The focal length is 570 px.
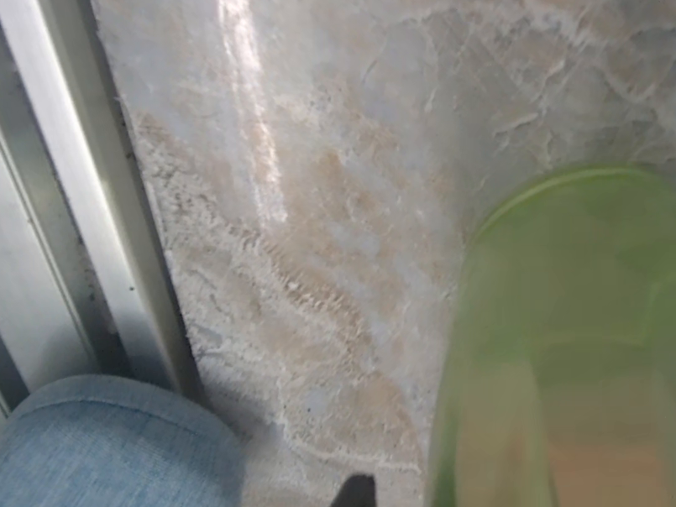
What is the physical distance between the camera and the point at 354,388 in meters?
0.164

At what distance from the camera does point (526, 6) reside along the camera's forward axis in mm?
99

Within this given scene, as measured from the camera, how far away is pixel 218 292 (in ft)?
0.494

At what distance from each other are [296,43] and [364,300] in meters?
0.062

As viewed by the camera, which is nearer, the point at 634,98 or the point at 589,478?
the point at 589,478

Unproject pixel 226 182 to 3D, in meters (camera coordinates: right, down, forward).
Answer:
(-0.023, -0.015, 0.132)

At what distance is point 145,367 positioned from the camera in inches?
6.65

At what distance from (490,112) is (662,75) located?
36mm

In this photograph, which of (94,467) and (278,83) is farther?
(94,467)

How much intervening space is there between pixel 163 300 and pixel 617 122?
117 mm

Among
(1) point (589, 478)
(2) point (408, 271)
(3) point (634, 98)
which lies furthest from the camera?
(2) point (408, 271)

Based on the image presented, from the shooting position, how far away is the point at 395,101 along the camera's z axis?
11.5 centimetres

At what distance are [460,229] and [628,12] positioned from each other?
0.057m

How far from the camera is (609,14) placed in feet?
0.319

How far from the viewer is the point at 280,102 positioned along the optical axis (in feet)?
0.391

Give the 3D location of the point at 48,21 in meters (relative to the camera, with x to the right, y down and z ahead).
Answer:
(-0.054, -0.043, 0.118)

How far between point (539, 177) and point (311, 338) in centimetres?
7.1

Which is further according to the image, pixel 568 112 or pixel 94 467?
pixel 94 467

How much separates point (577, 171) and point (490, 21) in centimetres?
3.8

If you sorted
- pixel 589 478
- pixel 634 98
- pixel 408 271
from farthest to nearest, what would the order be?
pixel 408 271, pixel 634 98, pixel 589 478

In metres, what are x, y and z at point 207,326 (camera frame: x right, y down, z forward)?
(-0.031, 0.016, 0.157)

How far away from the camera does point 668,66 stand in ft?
0.331

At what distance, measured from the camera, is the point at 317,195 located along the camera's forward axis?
130 mm
